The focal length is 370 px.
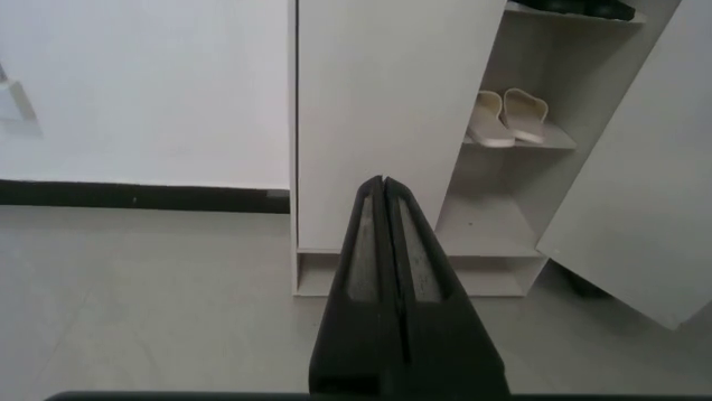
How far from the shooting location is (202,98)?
0.560m

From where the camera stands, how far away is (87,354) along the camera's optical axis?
0.474 metres

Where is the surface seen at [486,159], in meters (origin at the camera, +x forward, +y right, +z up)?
(0.666, 0.235, 0.074)

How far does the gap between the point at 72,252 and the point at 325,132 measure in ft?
1.639

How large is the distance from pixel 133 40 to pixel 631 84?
2.046ft

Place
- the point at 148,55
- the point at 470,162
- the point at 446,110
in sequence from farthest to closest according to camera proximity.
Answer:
the point at 470,162
the point at 148,55
the point at 446,110

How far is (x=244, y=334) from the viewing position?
51.1 cm

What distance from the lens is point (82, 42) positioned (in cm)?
50.5

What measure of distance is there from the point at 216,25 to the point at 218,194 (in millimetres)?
281

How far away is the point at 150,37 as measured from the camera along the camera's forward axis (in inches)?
19.97

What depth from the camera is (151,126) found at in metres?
0.581

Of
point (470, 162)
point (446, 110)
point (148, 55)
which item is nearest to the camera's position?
point (446, 110)

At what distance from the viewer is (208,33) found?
1.666 ft

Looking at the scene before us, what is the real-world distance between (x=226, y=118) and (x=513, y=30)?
1.488 feet

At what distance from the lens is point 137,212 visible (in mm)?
653

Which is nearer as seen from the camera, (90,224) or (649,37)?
(649,37)

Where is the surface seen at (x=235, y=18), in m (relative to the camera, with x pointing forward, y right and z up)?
(0.500, -0.164, 0.248)

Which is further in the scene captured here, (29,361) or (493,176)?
(493,176)

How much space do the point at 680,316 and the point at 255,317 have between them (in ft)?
1.811

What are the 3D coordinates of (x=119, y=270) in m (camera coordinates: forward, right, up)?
(0.570, -0.371, -0.110)

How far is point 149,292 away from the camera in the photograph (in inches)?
21.50

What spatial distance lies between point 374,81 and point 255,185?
37.3cm

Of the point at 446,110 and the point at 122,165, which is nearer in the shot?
the point at 446,110
